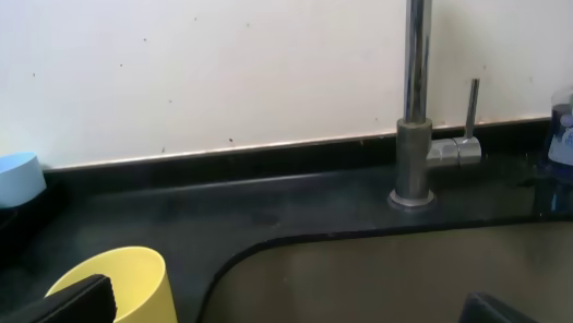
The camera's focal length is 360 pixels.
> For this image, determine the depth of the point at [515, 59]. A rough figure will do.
roughly 45 cm
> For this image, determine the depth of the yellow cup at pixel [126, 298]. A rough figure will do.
roughly 26 cm
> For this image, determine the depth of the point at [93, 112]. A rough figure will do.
roughly 47 cm
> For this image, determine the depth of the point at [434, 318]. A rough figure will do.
roughly 40 cm
